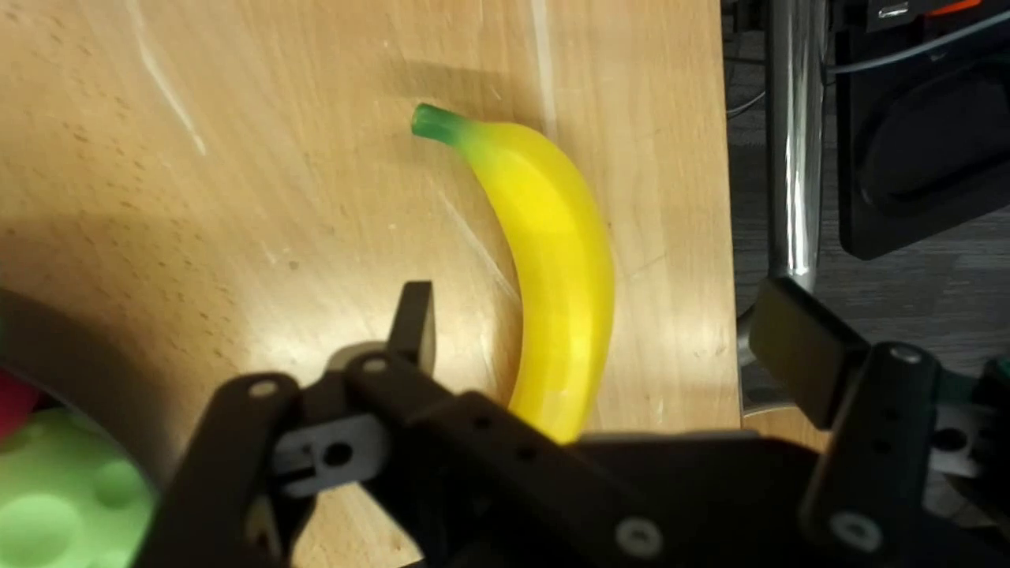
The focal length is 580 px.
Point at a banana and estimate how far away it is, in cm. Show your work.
Position in the image: (561, 269)
Endpoints: (489, 122), (590, 411)
Span in the image = √((590 − 489)² + (411 − 122)²) = 306 px
True span ≈ 12.5 cm
Distance = focal length × true span ÷ span in the image = 580 × 12.5 ÷ 306 = 23.7 cm
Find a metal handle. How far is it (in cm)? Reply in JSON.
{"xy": [797, 142], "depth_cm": 28.8}
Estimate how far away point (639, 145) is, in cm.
22.5
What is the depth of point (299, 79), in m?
0.193
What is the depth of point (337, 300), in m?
0.227
